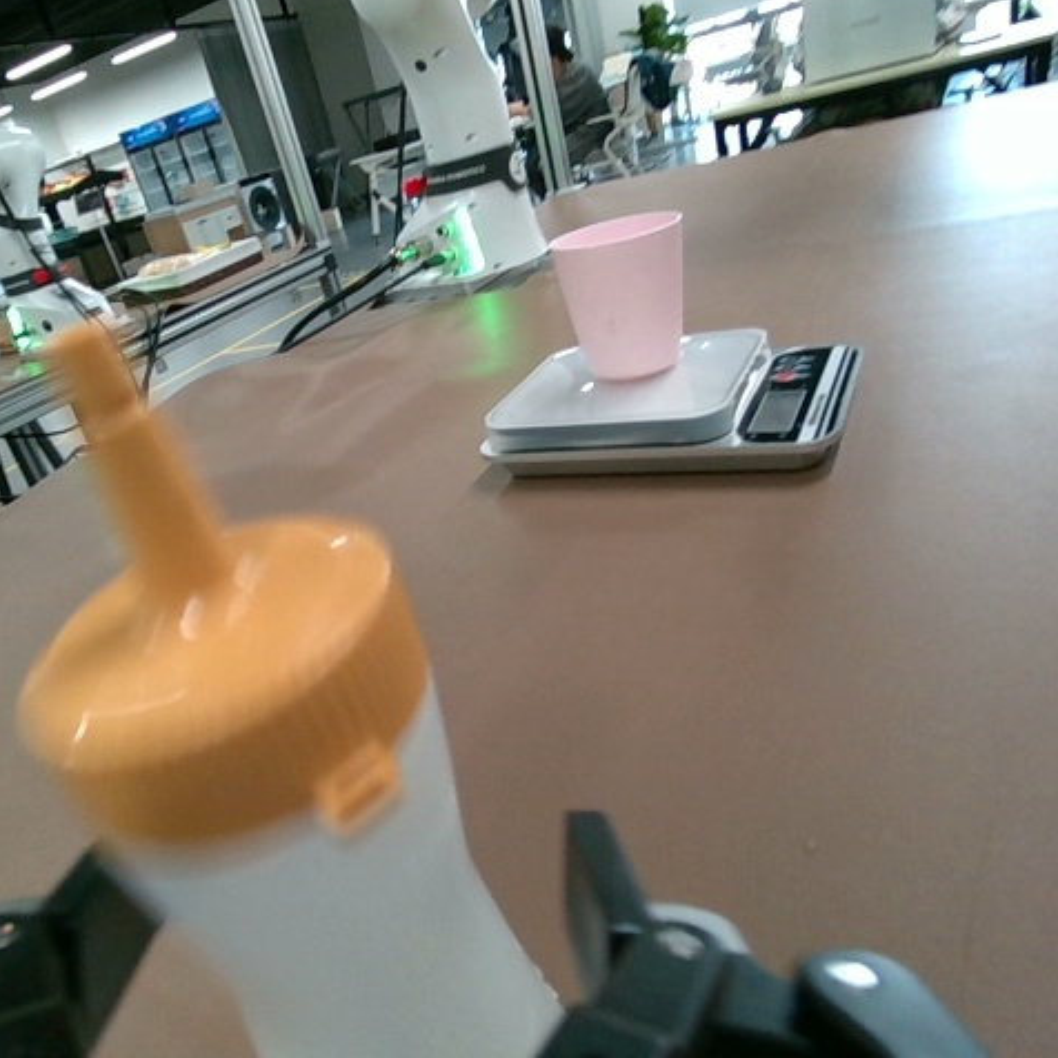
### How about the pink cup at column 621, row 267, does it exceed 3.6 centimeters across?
Yes

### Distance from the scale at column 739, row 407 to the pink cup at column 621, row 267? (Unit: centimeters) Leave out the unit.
10.0

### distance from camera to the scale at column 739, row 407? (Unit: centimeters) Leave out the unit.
46.6

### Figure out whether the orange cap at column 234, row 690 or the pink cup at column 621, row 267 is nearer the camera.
orange cap

